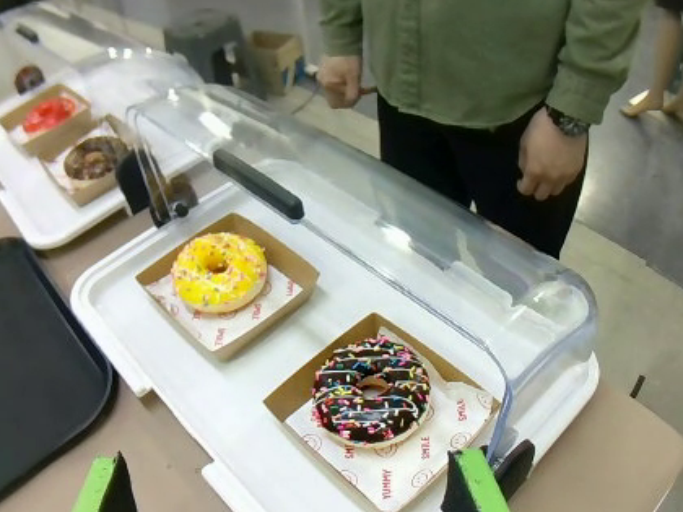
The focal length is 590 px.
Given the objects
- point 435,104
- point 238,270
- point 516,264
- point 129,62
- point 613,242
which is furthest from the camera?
point 613,242

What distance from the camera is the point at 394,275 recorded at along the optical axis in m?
0.346

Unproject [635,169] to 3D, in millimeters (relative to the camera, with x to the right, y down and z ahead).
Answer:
(1116, -335, 2041)

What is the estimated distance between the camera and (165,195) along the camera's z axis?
612 millimetres

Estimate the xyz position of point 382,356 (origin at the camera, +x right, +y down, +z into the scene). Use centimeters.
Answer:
(3.4, 8.1, 46.9)

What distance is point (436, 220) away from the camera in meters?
0.400

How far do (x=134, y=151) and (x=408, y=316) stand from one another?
369mm

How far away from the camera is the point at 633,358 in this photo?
1.445 m

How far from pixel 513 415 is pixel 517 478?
0.088 m

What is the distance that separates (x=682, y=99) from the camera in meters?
2.199

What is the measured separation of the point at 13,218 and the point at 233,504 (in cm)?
49.8

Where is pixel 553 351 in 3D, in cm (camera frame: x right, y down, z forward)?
(12.4, 5.5, 32.6)

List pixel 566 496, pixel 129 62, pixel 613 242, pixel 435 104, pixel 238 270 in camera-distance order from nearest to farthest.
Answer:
pixel 566 496, pixel 238 270, pixel 129 62, pixel 435 104, pixel 613 242

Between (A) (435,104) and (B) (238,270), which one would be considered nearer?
(B) (238,270)

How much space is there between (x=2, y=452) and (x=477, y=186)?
738 millimetres

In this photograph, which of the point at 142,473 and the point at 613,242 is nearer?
the point at 142,473

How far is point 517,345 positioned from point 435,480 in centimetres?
16.3

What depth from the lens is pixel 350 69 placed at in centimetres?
90.0

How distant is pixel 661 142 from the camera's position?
2.153 metres

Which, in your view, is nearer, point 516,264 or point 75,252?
point 516,264

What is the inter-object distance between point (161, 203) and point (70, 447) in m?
0.277

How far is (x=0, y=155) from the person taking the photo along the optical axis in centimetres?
83.7

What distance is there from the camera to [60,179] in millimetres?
753
